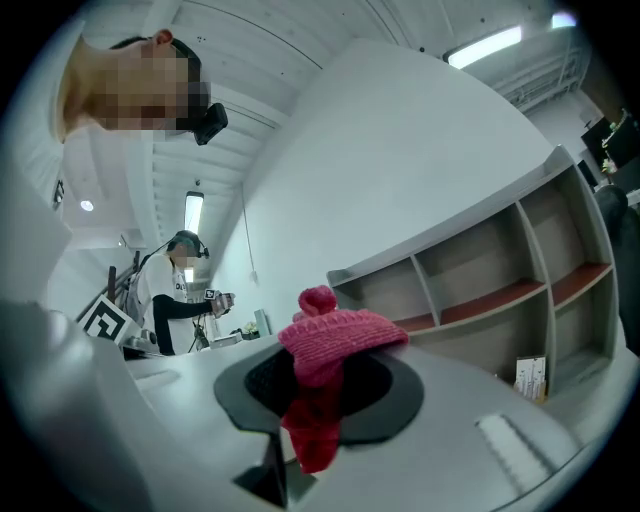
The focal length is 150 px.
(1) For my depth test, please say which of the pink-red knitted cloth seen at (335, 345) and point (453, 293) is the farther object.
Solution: Point (453, 293).
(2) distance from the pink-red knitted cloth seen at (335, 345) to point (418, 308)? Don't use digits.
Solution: Fifty-four centimetres.
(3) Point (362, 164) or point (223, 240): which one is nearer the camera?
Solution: Point (362, 164).
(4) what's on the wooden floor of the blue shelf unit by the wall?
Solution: The shelf unit is grey, not blue.
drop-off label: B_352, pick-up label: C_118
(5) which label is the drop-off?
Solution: The drop-off label is B_352.
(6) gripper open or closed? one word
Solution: Closed
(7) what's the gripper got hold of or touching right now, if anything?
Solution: a pinkish-red knitted item
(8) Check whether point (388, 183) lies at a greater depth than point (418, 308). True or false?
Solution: True.
